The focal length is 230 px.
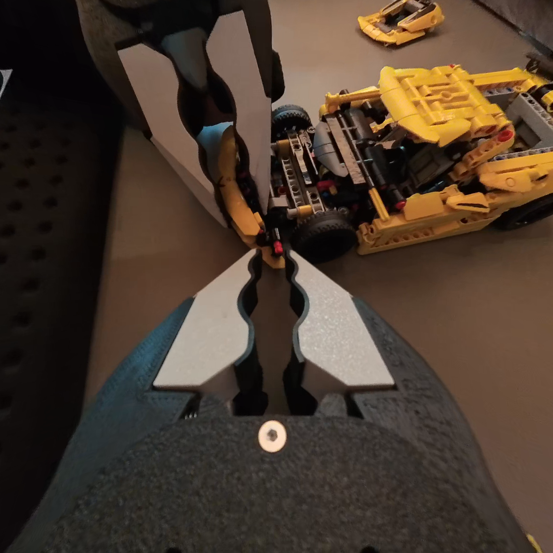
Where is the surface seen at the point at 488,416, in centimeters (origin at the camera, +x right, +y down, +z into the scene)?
(12.5, 8.2, 13.7)

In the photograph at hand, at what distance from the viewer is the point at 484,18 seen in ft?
1.042

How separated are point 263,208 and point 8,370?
0.547 ft

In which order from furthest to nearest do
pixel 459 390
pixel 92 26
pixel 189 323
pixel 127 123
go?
1. pixel 127 123
2. pixel 459 390
3. pixel 92 26
4. pixel 189 323

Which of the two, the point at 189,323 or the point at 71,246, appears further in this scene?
the point at 71,246

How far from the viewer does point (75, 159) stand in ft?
0.602

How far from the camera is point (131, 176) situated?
0.665 feet

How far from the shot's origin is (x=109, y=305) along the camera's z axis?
0.521 ft

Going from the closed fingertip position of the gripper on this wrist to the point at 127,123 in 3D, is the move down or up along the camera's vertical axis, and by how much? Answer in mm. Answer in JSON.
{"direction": "up", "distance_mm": 134}

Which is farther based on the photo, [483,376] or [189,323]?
[483,376]

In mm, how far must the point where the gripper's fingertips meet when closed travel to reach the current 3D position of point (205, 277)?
55

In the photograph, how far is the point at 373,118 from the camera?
178 millimetres

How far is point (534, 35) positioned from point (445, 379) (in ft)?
1.465

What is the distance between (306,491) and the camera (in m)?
0.042

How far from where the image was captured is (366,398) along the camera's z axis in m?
0.060

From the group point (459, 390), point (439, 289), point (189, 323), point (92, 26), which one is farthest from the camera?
point (439, 289)

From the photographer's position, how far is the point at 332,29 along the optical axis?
30.1cm

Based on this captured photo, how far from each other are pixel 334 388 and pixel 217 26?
17.7 centimetres

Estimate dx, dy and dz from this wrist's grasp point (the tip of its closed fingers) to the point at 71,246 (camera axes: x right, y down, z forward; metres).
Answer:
(-0.138, -0.005, 0.005)

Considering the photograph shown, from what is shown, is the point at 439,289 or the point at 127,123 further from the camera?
the point at 127,123

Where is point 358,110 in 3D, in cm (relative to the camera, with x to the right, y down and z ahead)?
(5.9, -12.0, 16.7)

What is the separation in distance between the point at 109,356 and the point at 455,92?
0.270 meters

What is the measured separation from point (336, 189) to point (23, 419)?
218mm

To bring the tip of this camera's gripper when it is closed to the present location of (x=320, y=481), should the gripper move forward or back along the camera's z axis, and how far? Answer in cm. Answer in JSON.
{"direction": "back", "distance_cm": 10.9}

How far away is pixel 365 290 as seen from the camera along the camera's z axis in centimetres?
16.6

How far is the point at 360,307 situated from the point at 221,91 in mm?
145

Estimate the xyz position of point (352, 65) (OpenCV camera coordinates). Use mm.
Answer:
(89, -247, 271)
